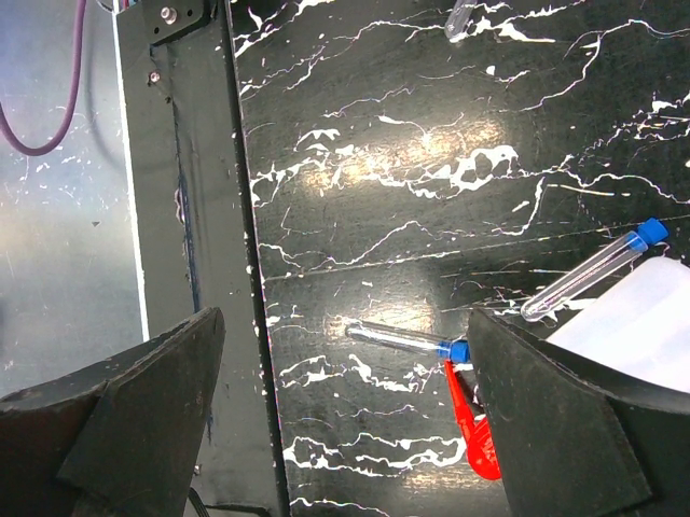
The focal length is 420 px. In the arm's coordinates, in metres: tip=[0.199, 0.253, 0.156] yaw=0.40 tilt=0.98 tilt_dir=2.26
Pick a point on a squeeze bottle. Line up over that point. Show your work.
Squeeze bottle: pixel (648, 323)
Going straight down, the gripper lands at: (430, 301)
Error right in the image ~ 0.112 m
Error up in the image ~ -0.007 m
Image right, in the arm's axes = (cos(yaw), sin(yaw)) = (cos(0.40), sin(0.40)) = (0.921, 0.389)
Image up, in the arm's axes = (-sin(yaw), cos(yaw)) = (-0.389, 0.921)
Move = error right * image right + error up * image up = 0.112 * (0.921, 0.389) + (-0.007) * (-0.389, 0.921) = (0.106, 0.037) m
Target = tip + move = (0.199, 0.253) + (0.106, 0.037) = (0.305, 0.290) m
Distance to move = sqrt(0.106**2 + 0.037**2) = 0.112 m
Lined up before moving (within 0.02 m)? 0.112 >= 0.02, so no
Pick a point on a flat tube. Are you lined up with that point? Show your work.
Flat tube: pixel (399, 335)
Going straight down, the gripper lands at: (430, 301)
Error right in the image ~ -0.023 m
Error up in the image ~ -0.023 m
Image right, in the arm's axes = (cos(yaw), sin(yaw)) = (cos(0.40), sin(0.40)) = (0.921, 0.389)
Image up, in the arm's axes = (-sin(yaw), cos(yaw)) = (-0.389, 0.921)
Move = error right * image right + error up * image up = -0.023 * (0.921, 0.389) + (-0.023) * (-0.389, 0.921) = (-0.012, -0.030) m
Target = tip + move = (0.199, 0.253) + (-0.012, -0.030) = (0.187, 0.223) m
Distance to move = sqrt((-0.012)**2 + (-0.030)**2) = 0.032 m
Lined up (within 0.02 m)? 0.032 >= 0.02, so no
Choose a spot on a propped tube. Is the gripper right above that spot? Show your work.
Propped tube: pixel (591, 271)
Going straight down, the gripper lands at: (430, 301)
Error right in the image ~ 0.096 m
Error up in the image ~ 0.018 m
Image right, in the arm's axes = (cos(yaw), sin(yaw)) = (cos(0.40), sin(0.40)) = (0.921, 0.389)
Image up, in the arm's axes = (-sin(yaw), cos(yaw)) = (-0.389, 0.921)
Move = error right * image right + error up * image up = 0.096 * (0.921, 0.389) + 0.018 * (-0.389, 0.921) = (0.081, 0.054) m
Target = tip + move = (0.199, 0.253) + (0.081, 0.054) = (0.280, 0.307) m
Distance to move = sqrt(0.081**2 + 0.054**2) = 0.097 m
Lined up (within 0.02 m)? 0.097 >= 0.02, so no
